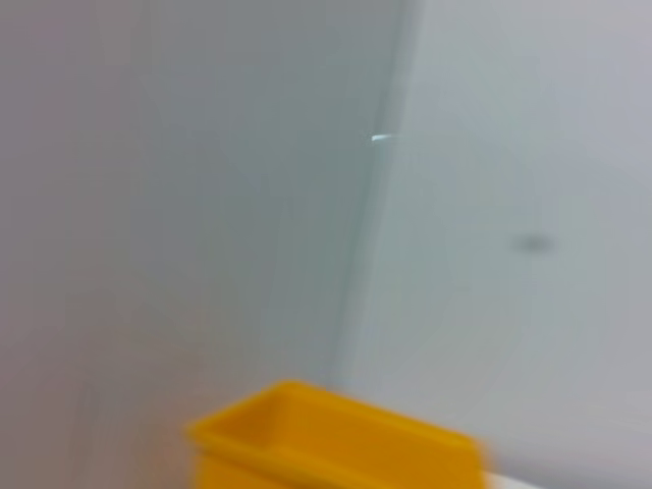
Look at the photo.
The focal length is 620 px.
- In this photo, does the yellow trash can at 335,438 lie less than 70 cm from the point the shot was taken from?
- yes
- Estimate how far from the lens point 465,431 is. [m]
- Estimated at 0.754 m.
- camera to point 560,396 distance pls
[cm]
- Its depth is about 70.7 cm.
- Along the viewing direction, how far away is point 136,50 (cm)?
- Close to 40.8 cm.
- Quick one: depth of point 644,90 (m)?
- Somewhere near 0.638 m.
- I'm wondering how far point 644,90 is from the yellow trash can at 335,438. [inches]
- I get 18.3 in.
